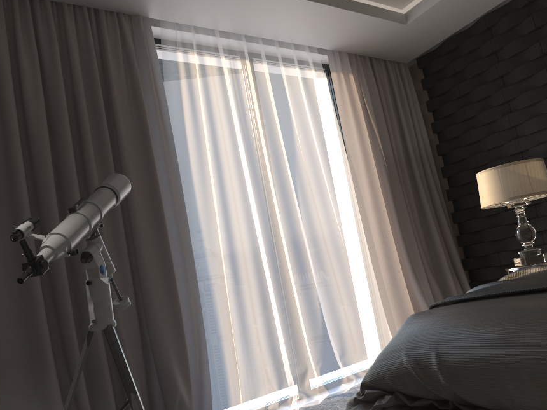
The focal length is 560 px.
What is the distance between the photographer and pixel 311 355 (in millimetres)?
3727

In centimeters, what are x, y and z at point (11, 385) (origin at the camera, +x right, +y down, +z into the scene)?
(-114, 79, 259)

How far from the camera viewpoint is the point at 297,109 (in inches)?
161

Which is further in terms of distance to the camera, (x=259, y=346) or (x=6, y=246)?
(x=259, y=346)

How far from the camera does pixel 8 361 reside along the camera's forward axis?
2616 mm

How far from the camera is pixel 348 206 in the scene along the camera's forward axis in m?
4.14

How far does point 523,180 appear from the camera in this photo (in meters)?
3.26

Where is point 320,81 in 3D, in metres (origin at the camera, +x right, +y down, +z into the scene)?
(0.37, -0.96, 4.29)

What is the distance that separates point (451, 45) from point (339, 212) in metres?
1.71

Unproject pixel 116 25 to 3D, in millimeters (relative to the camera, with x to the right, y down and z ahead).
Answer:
(-904, -1042, 3315)

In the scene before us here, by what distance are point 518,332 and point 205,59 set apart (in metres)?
2.71

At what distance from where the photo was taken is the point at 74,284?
9.36ft

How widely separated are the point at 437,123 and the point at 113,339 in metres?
3.39

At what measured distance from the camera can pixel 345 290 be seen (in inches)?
156

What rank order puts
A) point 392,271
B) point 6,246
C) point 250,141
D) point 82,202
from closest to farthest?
point 82,202 → point 6,246 → point 250,141 → point 392,271

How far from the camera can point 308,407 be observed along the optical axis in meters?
3.53

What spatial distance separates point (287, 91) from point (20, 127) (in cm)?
179

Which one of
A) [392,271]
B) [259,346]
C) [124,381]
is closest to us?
[124,381]

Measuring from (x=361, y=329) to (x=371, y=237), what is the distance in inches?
27.1

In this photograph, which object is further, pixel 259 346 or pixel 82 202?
pixel 259 346

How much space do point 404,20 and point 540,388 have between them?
3251 mm

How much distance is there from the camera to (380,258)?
4.19 metres

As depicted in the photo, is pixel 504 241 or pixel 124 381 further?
pixel 504 241
